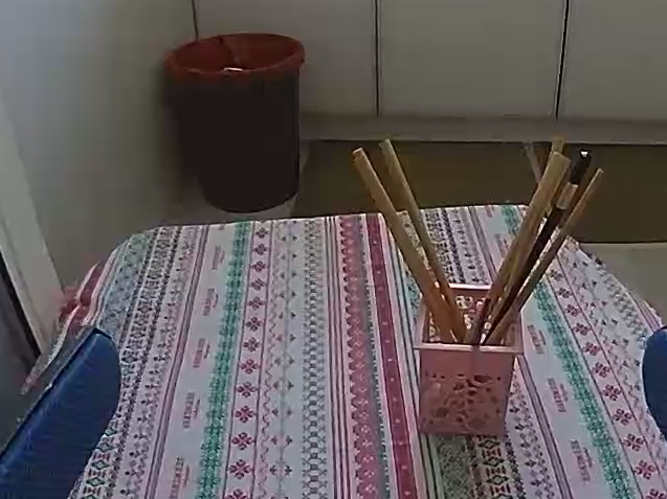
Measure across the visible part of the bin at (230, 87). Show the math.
Actual size: about 23.7 cm
Edges: (176, 123), (297, 123)
Size in the image = 297 - 176 = 121 px
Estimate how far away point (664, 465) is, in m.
0.436
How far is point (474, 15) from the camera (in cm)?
133.3
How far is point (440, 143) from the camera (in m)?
1.492
